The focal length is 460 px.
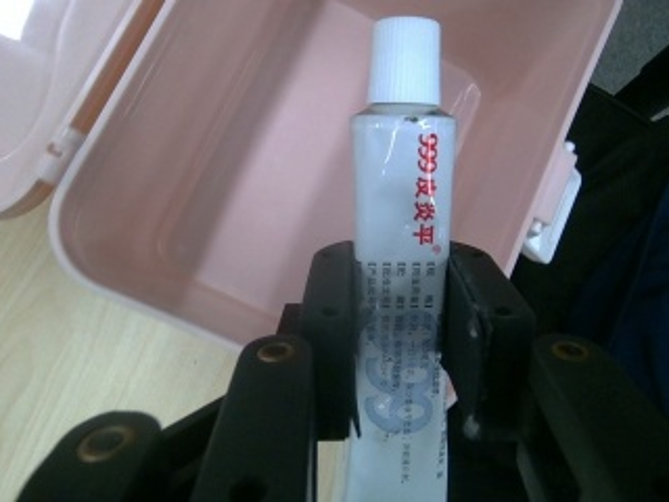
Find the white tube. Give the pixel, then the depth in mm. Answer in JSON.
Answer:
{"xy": [404, 208], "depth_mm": 92}

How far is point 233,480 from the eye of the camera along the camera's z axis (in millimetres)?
50

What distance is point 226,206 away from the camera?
0.284 m

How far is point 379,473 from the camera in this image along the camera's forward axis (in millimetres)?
102

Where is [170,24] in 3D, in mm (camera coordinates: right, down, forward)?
(-61, -84, 170)

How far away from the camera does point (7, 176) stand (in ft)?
0.683

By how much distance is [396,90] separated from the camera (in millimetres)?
93

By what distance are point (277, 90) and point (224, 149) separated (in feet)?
0.167

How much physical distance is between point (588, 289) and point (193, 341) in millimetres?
319

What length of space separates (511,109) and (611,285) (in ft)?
0.666

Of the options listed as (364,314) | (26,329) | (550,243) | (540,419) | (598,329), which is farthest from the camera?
(598,329)

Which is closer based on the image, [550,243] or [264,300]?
[550,243]

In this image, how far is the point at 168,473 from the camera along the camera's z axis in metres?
0.062

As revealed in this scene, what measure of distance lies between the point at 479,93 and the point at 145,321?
265 millimetres

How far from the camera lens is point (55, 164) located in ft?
0.514

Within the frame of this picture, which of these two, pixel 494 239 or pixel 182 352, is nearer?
pixel 494 239

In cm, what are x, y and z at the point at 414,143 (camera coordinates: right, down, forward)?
(1.6, -2.1, 8.9)

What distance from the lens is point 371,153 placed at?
91mm
